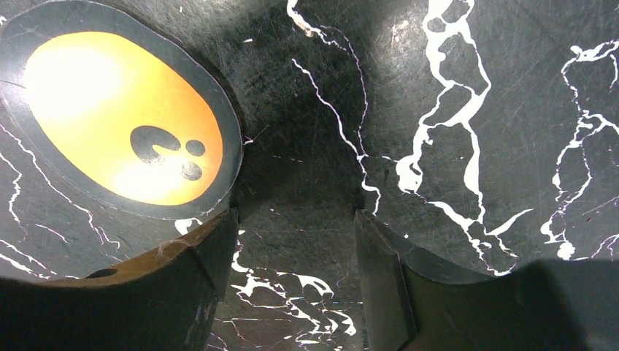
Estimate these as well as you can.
Distance from the spot at pixel (273,330) to the spot at pixel (68,128) (millimetres)? Roughly is fine. Use a full sentence.

The segment joining the spot at pixel (68,128) and the spot at pixel (273,330) has a length of 172 mm.

How much distance separates the camera from the spot at pixel (68,128) (millimetres)? Roughly is fine. Use a full sentence.

In camera coordinates, the spot at pixel (68,128) has a depth of 122 mm.

Say whether the spot at pixel (273,330) is located less than 300 mm from the camera that shot this.

yep

Identify the one closer to the camera: the spot at pixel (212,71) or the spot at pixel (287,274). Use a full sentence.

Between the spot at pixel (212,71) and the spot at pixel (287,274), the one that comes first in depth is the spot at pixel (212,71).

How far is the spot at pixel (293,96) from me, looking through this camera (millimetres)? Roughly is fine. Use a full sentence.

The depth of the spot at pixel (293,96) is 116 mm.

